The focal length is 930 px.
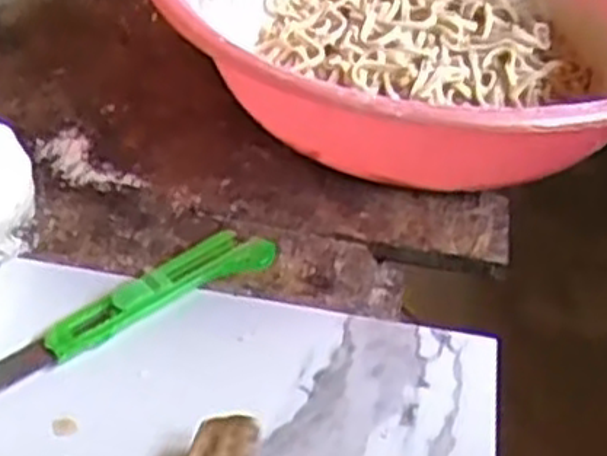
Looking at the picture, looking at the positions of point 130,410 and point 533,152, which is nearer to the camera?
point 130,410

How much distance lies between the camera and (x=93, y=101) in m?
0.68

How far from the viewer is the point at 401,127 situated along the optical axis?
50.1 centimetres

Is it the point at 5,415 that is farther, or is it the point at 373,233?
the point at 373,233

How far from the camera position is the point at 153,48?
70.6 cm

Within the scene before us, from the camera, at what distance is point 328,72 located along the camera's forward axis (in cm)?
68.7

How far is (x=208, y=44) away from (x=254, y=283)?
0.475 ft

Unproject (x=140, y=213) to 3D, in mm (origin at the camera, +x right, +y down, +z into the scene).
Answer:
(-105, -9, 598)

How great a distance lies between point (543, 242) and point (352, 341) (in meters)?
1.12

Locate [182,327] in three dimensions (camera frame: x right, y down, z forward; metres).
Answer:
(-0.067, 0.055, 0.514)

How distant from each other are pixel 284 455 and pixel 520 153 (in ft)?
0.71

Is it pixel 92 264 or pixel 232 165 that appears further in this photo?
pixel 232 165

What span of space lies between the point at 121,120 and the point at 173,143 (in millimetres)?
47

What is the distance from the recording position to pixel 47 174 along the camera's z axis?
619 millimetres

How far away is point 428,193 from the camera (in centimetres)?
62.6

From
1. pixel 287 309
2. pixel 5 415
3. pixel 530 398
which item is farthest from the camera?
pixel 530 398

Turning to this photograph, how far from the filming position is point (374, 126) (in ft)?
1.65

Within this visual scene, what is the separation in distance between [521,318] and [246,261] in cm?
107.7

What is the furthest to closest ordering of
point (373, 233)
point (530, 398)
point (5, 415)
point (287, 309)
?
point (530, 398) > point (373, 233) > point (287, 309) > point (5, 415)

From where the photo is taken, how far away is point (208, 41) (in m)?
0.55

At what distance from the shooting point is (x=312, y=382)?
1.648 ft

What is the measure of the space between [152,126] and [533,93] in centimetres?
28.1

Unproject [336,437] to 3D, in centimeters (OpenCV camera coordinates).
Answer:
(1.7, 10.8, 48.3)
